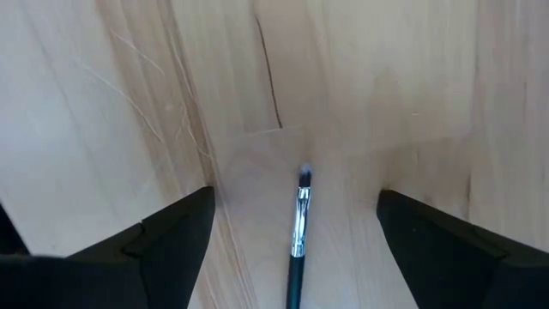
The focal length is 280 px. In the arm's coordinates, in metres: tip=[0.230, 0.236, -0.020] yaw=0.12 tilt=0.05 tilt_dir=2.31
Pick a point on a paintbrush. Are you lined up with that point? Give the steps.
Paintbrush: pixel (297, 245)
Going straight down, the gripper lands at: (299, 200)
Offset right in the picture ≈ -0.001 m
Offset up in the picture ≈ -0.017 m
Picture right, in the arm's axes = (cos(yaw), sin(yaw)) = (cos(0.12), sin(0.12)) = (0.993, 0.120)
Picture up, in the arm's axes = (-sin(yaw), cos(yaw)) = (-0.120, 0.993)
Move = offset right × picture right + offset up × picture up = -0.001 × (0.993, 0.120) + (-0.017) × (-0.120, 0.993) = (0.001, -0.017) m
Target = tip + move = (0.230, 0.236) + (0.001, -0.017) = (0.231, 0.219) m
Length of the move = √(0.001² + (-0.017)²) = 0.017 m
Lined up (within 0.02 m)? 0.017 < 0.02, so yes
